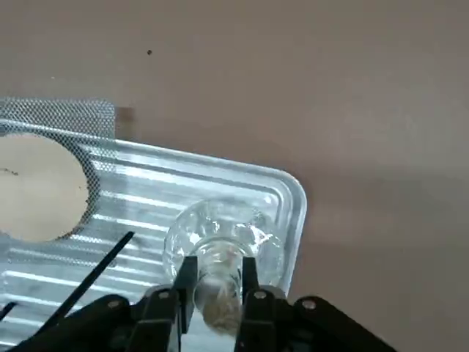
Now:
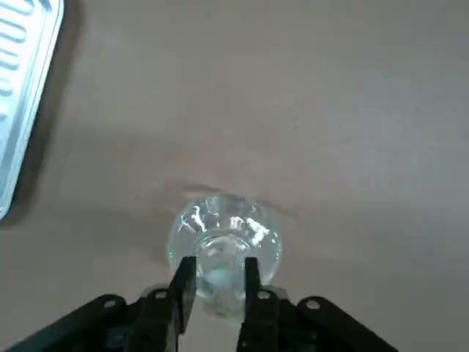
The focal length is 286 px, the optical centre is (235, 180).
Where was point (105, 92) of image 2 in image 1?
[336, 260]
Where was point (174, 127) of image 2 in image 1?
[400, 280]
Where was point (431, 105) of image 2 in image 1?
out of view
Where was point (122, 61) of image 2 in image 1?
[349, 230]
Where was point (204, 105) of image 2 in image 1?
[428, 256]
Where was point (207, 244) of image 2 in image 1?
moved
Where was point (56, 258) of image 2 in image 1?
out of view
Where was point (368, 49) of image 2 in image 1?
out of view
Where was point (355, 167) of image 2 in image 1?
out of view
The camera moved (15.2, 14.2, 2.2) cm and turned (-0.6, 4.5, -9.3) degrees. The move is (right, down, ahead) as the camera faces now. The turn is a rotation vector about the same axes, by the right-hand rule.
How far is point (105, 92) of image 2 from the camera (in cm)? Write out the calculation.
Match in image 1: (336, 260)
Lens distortion: small
Without the rotation = (336, 260) rotated by (0.6, -4.5, 9.3) degrees = (298, 268)
Parallax in x = 298 - 105 = 193 px
Pixels from centre = 298 - 235 = 63 px
Depth = (focal length * move right - pixels from centre * move ahead) / parallax = (286 * 15.2 - 63 * 2.2) / 193 = (4347.2 - 138.6) / 193 = 4208.6 / 193 = 21.8 cm
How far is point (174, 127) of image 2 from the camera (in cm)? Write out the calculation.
Match in image 1: (400, 280)
Lens distortion: small
Without the rotation = (400, 280) rotated by (0.6, -4.5, 9.3) degrees = (354, 295)
Parallax in x = 354 - 174 = 180 px
Pixels from centre = 354 - 235 = 119 px
Depth = (focal length * move right - pixels from centre * move ahead) / parallax = (286 * 15.2 - 119 * 2.2) / 180 = (4347.2 - 261.8) / 180 = 4085.4 / 180 = 22.7 cm
